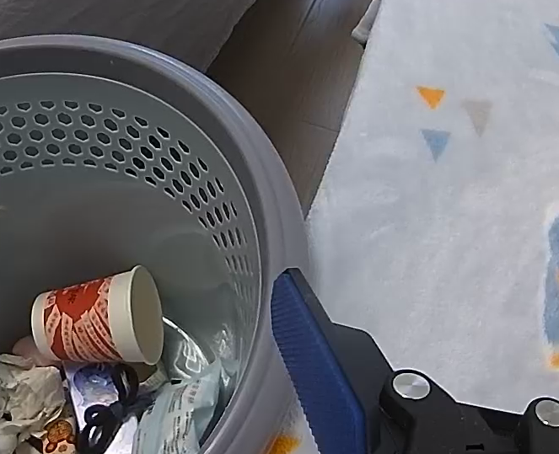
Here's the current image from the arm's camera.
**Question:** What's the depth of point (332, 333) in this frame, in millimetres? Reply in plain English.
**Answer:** Point (332, 333) is at a depth of 98 mm.

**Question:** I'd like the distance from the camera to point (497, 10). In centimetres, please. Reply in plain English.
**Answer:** Point (497, 10) has a depth from the camera of 29.1 cm.

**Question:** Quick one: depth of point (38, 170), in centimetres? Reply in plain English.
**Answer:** The camera sees point (38, 170) at a depth of 29.4 cm.

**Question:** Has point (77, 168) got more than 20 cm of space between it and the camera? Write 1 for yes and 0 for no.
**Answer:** 1

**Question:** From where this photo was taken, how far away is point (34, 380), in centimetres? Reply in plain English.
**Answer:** The camera sees point (34, 380) at a depth of 32.9 cm.

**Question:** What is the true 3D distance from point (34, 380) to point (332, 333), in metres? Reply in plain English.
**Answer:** Taking depth into account, point (34, 380) and point (332, 333) are 0.306 m apart.

